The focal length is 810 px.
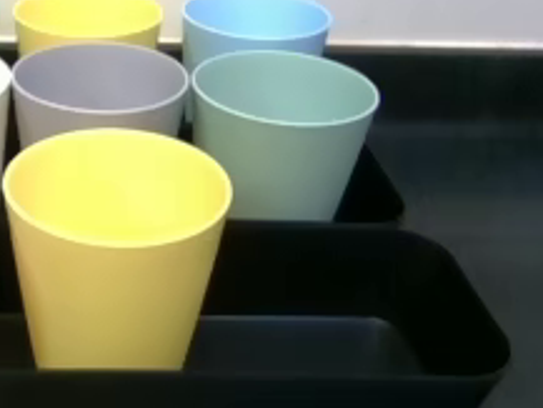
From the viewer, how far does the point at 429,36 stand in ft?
1.717

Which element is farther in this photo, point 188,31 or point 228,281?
point 188,31

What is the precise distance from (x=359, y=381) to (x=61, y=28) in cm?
25.3

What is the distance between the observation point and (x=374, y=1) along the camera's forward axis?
50.4 cm

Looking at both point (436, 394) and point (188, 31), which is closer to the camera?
point (436, 394)

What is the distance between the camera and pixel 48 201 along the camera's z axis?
275mm

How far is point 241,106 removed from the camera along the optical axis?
371mm

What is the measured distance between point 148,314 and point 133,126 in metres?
0.089

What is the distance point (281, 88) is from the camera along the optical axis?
37.4 centimetres

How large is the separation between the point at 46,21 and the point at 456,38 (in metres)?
0.249

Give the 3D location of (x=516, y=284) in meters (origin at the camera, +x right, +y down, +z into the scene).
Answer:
(0.107, 0.037, 0.410)

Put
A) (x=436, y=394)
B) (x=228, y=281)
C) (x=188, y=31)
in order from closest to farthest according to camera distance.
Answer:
(x=436, y=394) < (x=228, y=281) < (x=188, y=31)

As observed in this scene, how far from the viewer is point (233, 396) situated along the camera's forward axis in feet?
0.858

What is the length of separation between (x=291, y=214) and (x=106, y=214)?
8.4 centimetres

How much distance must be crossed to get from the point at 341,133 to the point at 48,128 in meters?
0.112

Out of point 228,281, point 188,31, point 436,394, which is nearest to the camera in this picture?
point 436,394

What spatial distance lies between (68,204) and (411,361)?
15.0cm

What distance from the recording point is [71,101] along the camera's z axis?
1.153 feet

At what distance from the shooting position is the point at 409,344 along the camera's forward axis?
1.134 feet

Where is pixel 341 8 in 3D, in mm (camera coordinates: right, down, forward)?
(37, -113, 501)

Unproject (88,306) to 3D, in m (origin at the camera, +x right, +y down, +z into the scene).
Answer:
(-0.056, 0.032, 0.246)

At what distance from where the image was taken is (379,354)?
0.342 meters
